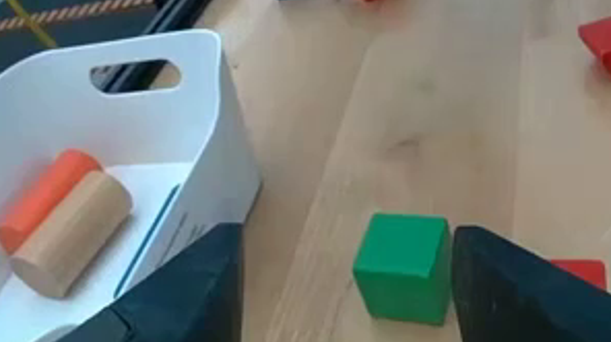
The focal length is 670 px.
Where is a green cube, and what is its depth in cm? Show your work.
Pixel: (401, 266)
Edges: (400, 321), (405, 214)
Apparent size = √((405 - 400)² + (321 - 214)²) = 107 px
True size ≈ 4.1 cm
Depth = focal length · true size / apparent size = 670 · 4.1 / 107 = 25.7 cm
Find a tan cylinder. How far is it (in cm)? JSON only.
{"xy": [73, 233], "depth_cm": 32.1}
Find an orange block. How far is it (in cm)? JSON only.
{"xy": [48, 188], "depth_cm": 35.0}
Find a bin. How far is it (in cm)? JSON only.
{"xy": [226, 161], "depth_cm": 31.0}
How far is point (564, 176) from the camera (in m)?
0.291
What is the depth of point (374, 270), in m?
0.246
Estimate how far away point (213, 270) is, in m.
0.086
